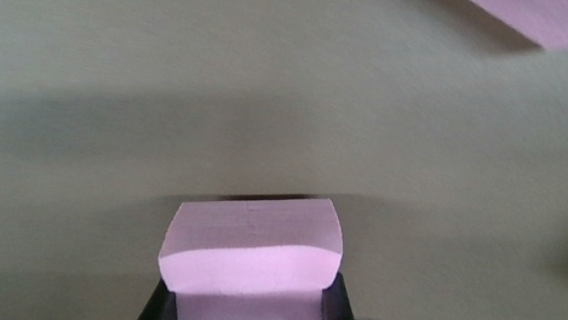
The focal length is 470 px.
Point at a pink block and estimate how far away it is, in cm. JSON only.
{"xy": [251, 245], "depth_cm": 13.6}
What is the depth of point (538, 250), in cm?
21.2
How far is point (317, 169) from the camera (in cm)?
21.2
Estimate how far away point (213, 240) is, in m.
0.140
